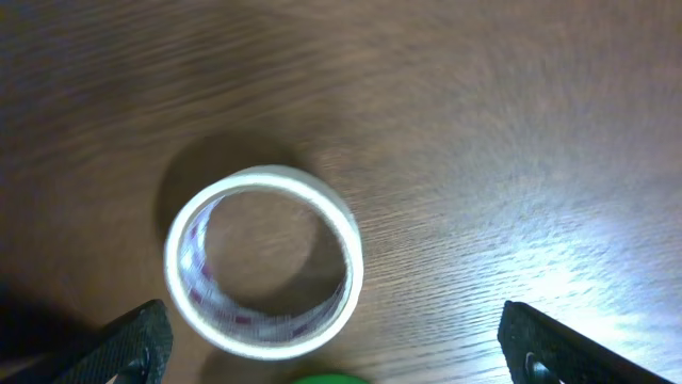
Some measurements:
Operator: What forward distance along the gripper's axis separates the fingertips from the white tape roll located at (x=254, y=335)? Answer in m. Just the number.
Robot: 0.057
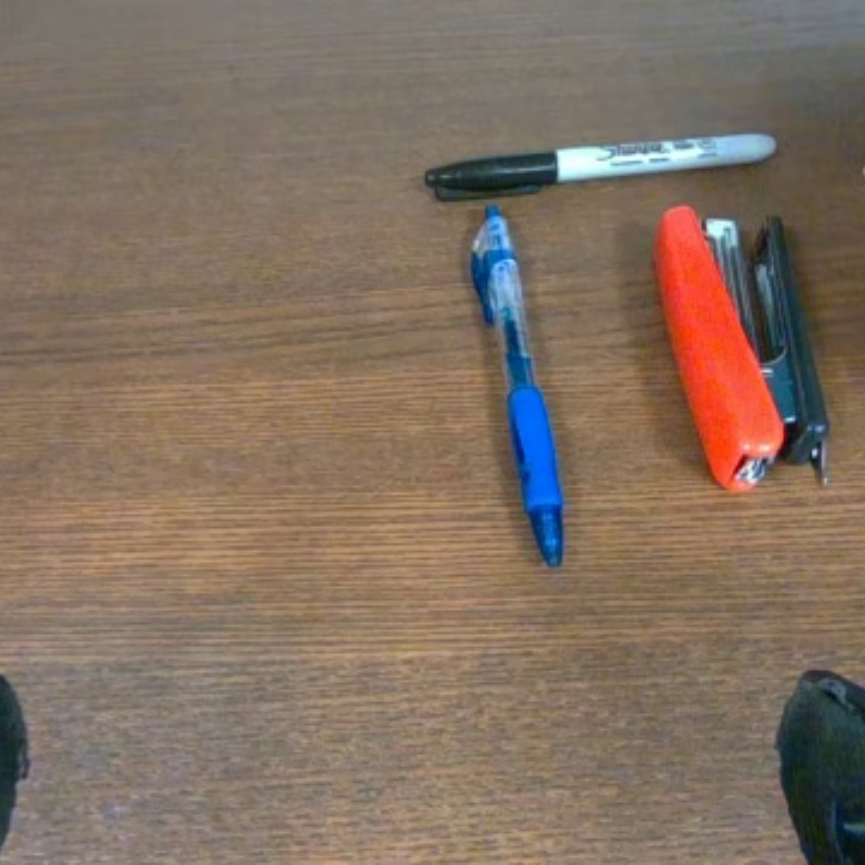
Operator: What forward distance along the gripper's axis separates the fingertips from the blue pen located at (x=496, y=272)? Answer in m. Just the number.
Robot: 0.198
